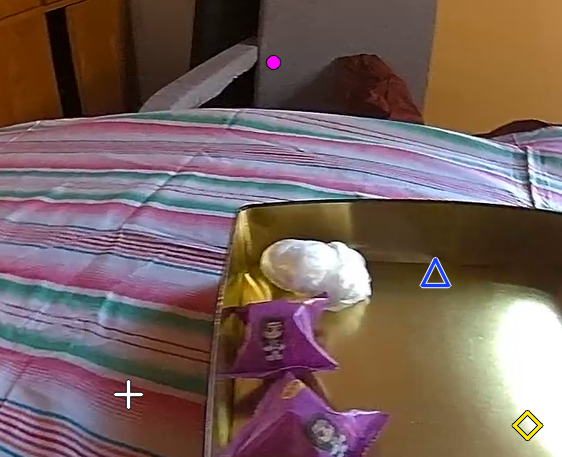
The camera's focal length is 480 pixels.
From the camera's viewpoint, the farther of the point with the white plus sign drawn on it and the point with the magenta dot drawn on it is the point with the magenta dot drawn on it.
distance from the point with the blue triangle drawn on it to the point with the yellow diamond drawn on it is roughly 13.7 cm
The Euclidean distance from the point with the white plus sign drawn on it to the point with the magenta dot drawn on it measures 93.5 cm.
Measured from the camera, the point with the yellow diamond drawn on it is 22.4 cm away.
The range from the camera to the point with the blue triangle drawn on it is 33.5 cm.
